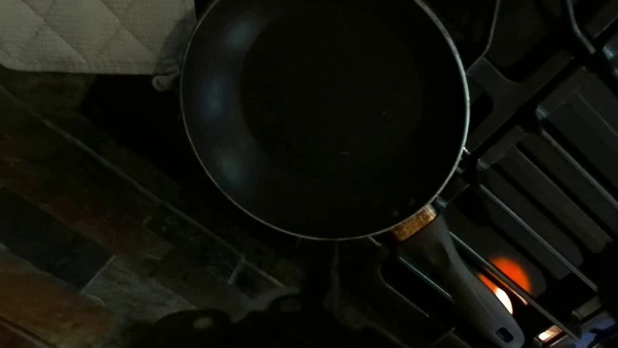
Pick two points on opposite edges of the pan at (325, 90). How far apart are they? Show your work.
True size ≈ 19.1 cm
Edges: (330, 239), (443, 26)
Size in the image = √((443 − 330)² + (239 − 26)²) = 241 px
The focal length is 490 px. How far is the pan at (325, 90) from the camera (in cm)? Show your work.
Distance from the camera = focal length × true size ÷ size in the image = 490 × 19.1 ÷ 241 = 38.8 cm
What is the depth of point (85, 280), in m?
0.397
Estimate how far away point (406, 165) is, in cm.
42.3
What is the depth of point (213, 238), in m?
0.508
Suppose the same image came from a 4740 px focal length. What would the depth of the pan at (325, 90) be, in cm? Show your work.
Distance from the camera = focal length × true size ÷ size in the image = 4740 × 19.1 ÷ 241 = 375.7 cm
